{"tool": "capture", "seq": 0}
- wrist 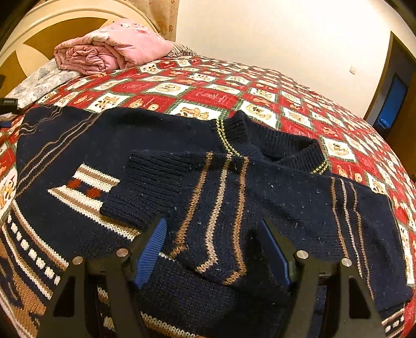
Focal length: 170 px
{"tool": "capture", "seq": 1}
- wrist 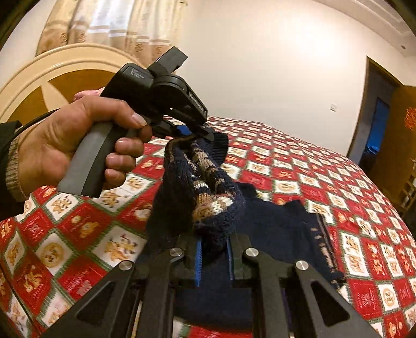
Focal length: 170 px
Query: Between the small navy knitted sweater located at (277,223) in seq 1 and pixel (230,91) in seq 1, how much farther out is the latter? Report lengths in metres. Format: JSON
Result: {"value_m": 1.593}
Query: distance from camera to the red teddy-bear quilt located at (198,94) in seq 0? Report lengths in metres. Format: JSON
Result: {"value_m": 0.307}
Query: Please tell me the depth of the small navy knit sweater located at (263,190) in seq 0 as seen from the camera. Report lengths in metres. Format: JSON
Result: {"value_m": 0.143}
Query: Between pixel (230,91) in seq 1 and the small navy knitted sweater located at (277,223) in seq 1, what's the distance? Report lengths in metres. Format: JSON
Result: {"value_m": 1.914}
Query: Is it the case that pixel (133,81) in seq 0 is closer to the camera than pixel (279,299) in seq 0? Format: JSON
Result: {"value": false}
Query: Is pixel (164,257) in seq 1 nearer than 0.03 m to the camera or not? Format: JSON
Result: {"value": false}
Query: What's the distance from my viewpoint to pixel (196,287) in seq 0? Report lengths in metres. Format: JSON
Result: {"value_m": 0.083}
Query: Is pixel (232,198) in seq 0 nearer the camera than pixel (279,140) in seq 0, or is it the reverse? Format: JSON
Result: {"value": "pixel (232,198) in seq 0"}
